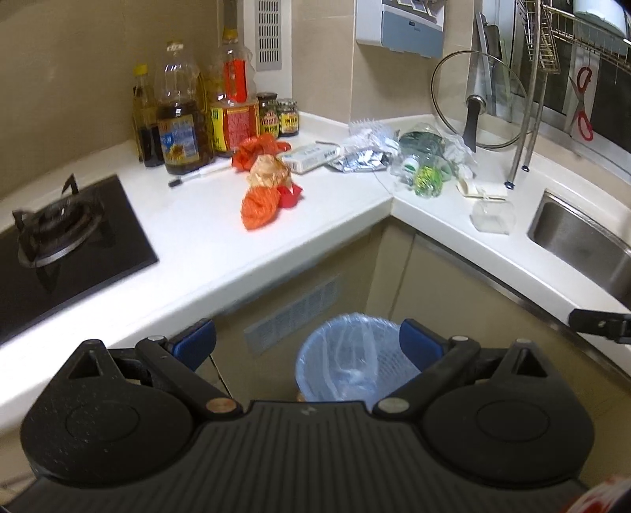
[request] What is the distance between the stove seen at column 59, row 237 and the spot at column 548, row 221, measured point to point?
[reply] My estimate is 111.5cm.
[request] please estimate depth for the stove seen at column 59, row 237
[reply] Depth: 37.7cm.
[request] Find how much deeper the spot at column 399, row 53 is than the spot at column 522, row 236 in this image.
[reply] Around 21.3cm, I think.
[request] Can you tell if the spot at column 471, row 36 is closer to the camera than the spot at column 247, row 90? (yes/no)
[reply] No
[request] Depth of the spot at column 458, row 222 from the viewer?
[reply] It's about 43.9cm away.
